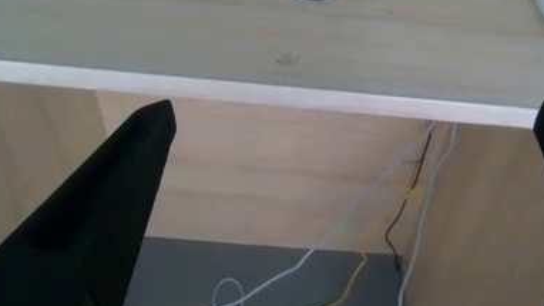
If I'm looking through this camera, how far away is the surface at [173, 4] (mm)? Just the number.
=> 414
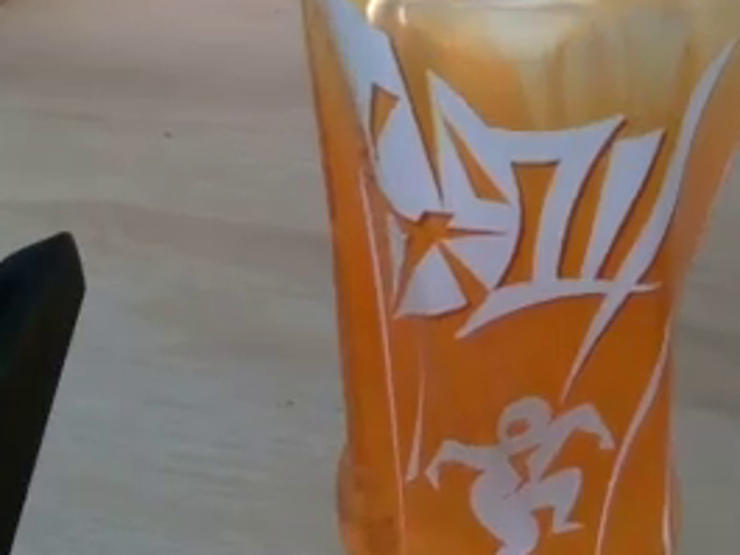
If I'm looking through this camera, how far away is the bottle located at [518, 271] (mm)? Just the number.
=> 122
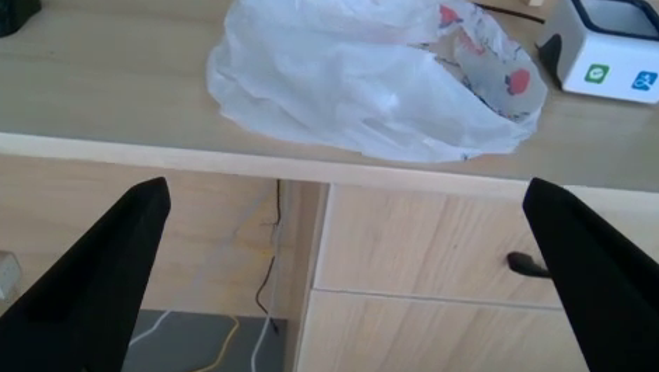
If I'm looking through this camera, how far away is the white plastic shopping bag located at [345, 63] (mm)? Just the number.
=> 270
